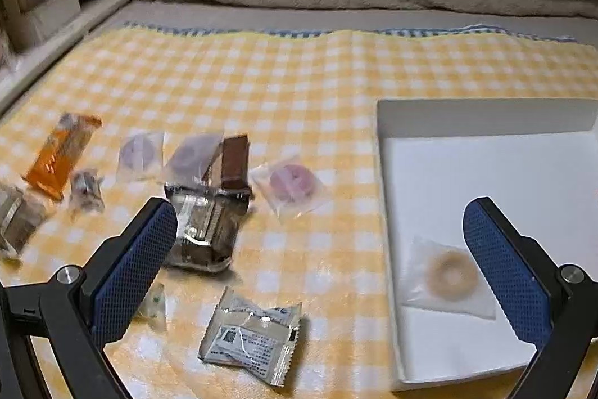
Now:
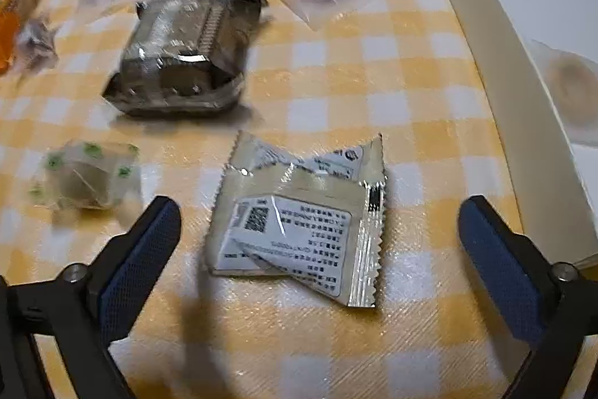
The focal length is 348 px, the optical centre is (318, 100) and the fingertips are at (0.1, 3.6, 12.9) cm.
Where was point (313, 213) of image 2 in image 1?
[259, 338]
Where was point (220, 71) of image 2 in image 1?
[217, 253]
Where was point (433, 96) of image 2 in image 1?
[346, 278]
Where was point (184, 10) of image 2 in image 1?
[197, 205]
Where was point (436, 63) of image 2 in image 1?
[354, 255]
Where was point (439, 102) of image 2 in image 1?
[350, 281]
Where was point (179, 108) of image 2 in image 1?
[190, 267]
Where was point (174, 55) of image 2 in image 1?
[191, 239]
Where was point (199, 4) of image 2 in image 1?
[207, 201]
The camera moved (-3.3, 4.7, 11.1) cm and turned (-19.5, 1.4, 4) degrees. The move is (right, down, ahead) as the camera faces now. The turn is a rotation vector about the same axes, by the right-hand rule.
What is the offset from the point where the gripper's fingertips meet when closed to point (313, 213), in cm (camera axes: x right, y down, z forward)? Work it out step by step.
Same point in image 1: (259, 338)
Lens distortion: too large to triangulate
Depth ≈ 11.2 cm
Right of the camera ≈ -0.1 cm
Down from the camera ≈ 3.8 cm
From the fingertips = (right, down, depth) − fingertips = (-0.1, 3.8, 11.2) − (0.1, 3.6, 12.9) = (-0.2, 0.2, -1.7) cm
Is that point where the fingertips would close? yes
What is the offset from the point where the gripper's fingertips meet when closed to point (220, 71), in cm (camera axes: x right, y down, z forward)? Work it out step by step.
Same point in image 1: (217, 253)
Lens distortion: too large to triangulate
Depth ≈ 15.1 cm
Right of the camera ≈ -4.4 cm
Down from the camera ≈ -1.3 cm
From the fingertips = (right, down, depth) − fingertips = (-4.4, -1.3, 15.1) − (0.1, 3.6, 12.9) = (-4.5, -4.9, 2.2) cm
Is that point where the fingertips would close? no
